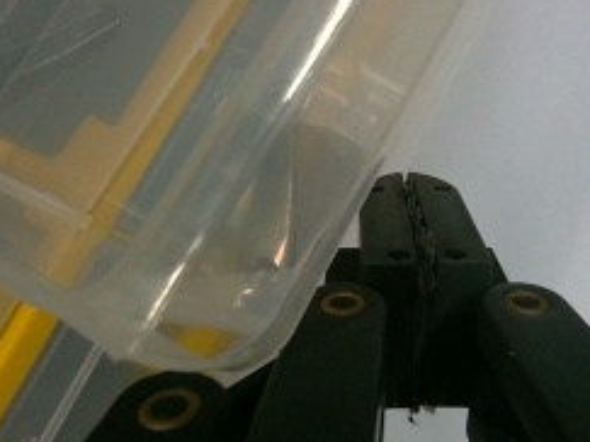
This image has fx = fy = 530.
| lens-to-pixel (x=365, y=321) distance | 72 millimeters. |
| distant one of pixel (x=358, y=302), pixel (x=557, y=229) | Pixel (x=557, y=229). |
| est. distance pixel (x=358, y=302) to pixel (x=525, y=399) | 26 millimeters. |
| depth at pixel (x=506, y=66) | 249 millimeters. |
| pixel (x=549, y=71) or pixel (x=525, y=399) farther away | Pixel (x=549, y=71). |
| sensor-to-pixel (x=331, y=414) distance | 56 millimeters. |
